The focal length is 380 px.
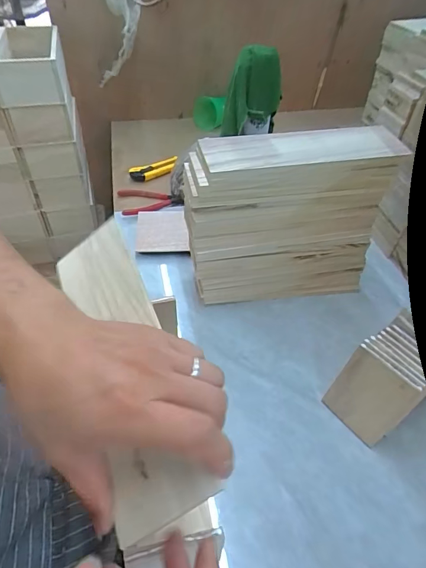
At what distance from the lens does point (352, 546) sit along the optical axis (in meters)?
0.374

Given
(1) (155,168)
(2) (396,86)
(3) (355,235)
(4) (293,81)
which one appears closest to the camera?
(3) (355,235)

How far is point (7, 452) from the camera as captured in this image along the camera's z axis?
0.361 m

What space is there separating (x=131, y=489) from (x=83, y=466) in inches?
1.45

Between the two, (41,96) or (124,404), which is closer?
(124,404)

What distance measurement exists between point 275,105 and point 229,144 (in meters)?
0.286

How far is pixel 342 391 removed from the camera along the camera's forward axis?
451 mm

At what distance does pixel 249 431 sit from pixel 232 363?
0.092 metres

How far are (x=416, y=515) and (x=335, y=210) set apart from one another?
1.146 ft

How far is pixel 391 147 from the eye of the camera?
0.456 meters

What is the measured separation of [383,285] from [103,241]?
464 mm

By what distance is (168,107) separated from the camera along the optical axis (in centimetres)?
109.3

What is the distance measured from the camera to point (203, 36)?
0.877 metres

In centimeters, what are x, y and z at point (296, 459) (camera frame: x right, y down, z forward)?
(9.4, 19.8, 42.9)

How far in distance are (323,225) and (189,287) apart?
0.227 metres

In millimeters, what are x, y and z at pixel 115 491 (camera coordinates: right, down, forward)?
(-61, 130, 239)

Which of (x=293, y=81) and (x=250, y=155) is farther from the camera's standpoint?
(x=293, y=81)

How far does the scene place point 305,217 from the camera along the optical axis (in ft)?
1.588

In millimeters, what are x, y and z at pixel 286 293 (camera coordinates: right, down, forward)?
(113, 15, 585)

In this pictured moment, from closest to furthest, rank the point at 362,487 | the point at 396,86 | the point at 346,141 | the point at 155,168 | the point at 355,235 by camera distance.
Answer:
1. the point at 362,487
2. the point at 346,141
3. the point at 355,235
4. the point at 396,86
5. the point at 155,168

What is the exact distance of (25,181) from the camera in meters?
0.801

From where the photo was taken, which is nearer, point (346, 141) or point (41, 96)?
point (346, 141)

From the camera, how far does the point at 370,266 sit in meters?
0.637
